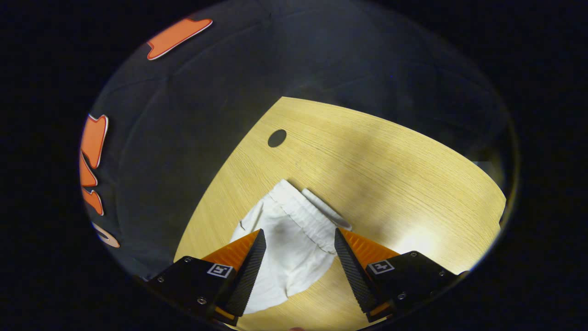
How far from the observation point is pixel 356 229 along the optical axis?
0.479ft

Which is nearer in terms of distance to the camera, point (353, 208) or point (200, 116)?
point (353, 208)

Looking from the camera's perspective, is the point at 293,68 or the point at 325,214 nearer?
the point at 325,214

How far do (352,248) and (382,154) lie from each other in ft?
0.46

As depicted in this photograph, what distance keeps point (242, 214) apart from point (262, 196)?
0.06 metres

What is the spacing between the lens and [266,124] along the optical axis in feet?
1.12

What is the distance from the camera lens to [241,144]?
1.178ft

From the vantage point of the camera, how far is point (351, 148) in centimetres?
19.7

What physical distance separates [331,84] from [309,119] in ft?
1.08

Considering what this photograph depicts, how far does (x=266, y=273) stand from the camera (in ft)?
0.53

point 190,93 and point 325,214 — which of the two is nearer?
point 325,214

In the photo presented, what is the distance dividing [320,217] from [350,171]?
7.8cm

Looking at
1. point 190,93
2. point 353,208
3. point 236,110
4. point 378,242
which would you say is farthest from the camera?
point 236,110

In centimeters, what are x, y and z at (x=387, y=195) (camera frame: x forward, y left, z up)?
(14.4, -10.8, -3.4)

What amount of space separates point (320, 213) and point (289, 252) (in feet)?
0.23

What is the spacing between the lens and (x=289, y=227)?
0.18 metres

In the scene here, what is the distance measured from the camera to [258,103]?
1.109 ft

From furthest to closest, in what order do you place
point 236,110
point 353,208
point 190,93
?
point 236,110, point 190,93, point 353,208

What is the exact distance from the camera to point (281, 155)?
264mm

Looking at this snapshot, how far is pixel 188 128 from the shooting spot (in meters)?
0.25

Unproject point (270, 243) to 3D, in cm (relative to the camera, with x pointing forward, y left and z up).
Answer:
(18.0, 3.4, -11.7)

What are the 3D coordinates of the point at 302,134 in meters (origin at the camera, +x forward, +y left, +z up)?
(0.263, -0.013, 0.072)

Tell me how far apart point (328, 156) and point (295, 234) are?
0.13m
